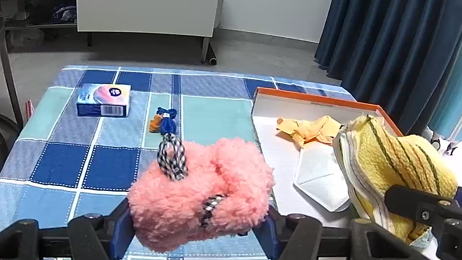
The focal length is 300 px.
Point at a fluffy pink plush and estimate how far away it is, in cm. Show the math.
Location: (166, 208)
Edge pixels: (130, 208), (271, 172)
Apparent span = sqrt((271 - 130)^2 + (208 - 172)^2) = 146 px
Actual span ≈ 6.1 cm
Distance = focal length * actual span / apparent span = 300 * 6.1 / 146 = 12.5 cm
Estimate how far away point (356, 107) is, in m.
0.442
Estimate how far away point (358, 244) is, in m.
0.076
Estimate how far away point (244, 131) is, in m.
0.423
